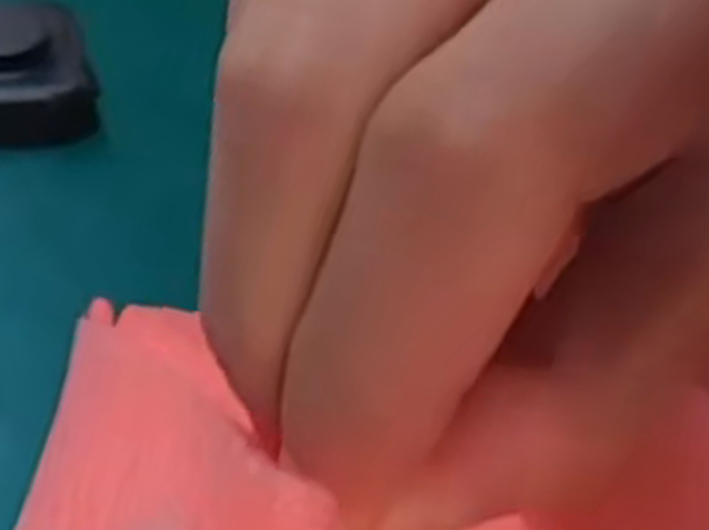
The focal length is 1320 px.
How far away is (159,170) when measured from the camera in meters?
0.400

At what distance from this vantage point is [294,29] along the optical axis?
106 mm

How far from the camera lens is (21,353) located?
0.354 metres

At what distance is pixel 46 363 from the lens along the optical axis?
0.354 m

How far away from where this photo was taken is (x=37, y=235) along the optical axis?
0.378m

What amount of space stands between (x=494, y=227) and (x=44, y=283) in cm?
28.7

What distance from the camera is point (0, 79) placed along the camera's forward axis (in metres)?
0.381

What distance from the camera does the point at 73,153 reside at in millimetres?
394

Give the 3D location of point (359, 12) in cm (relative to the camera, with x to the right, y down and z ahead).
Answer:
(0.0, -2.0, 10.5)

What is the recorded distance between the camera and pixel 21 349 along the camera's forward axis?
35.4 centimetres

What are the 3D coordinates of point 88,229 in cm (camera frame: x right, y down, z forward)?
(-7.8, -1.0, 38.3)

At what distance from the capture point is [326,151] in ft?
0.345

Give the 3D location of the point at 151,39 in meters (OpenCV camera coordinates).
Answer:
(-0.066, -0.073, 0.422)
